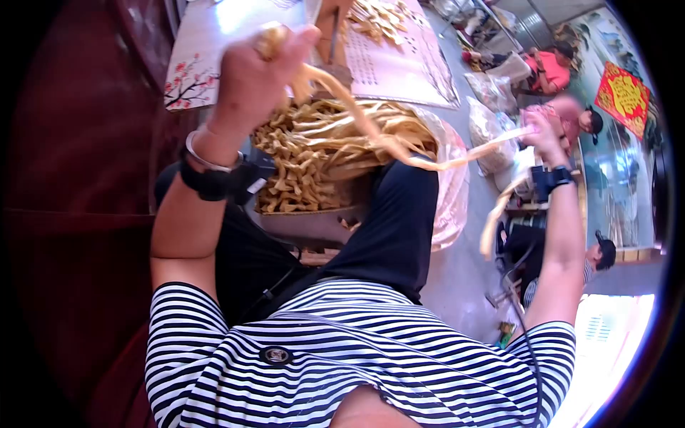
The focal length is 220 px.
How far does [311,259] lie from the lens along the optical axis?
0.49 meters

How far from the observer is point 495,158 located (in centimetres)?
108.9

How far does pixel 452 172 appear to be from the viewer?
52.0 cm

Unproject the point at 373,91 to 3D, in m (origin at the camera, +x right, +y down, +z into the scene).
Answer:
(0.066, -0.188, 0.348)

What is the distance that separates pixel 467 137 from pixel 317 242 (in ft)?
3.83

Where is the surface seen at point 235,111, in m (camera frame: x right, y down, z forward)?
(-0.081, -0.071, 0.155)

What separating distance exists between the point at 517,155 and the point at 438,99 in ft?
3.95

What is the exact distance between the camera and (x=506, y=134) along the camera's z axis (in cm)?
36.8

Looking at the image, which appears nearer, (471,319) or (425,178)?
(425,178)

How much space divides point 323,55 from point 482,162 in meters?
1.31

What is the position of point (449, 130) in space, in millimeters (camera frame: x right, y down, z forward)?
(310, -186, 522)

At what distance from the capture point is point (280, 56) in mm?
141

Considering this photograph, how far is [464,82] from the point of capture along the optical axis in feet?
4.26

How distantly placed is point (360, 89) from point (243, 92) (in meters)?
0.24

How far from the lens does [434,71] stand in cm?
41.7

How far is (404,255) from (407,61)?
0.41m

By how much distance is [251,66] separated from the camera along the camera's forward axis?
0.14 m

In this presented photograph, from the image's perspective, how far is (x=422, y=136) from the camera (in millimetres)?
499

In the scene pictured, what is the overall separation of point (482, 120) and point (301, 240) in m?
1.32
